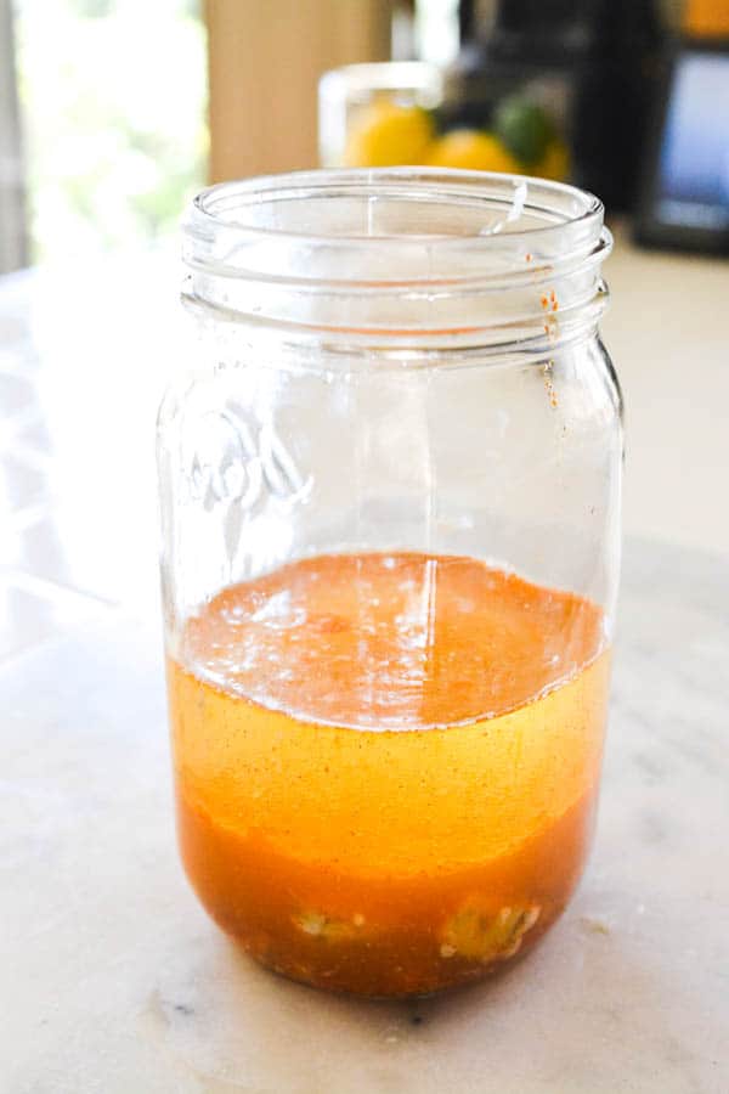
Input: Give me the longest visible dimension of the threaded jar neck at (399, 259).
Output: Around 8.4 centimetres
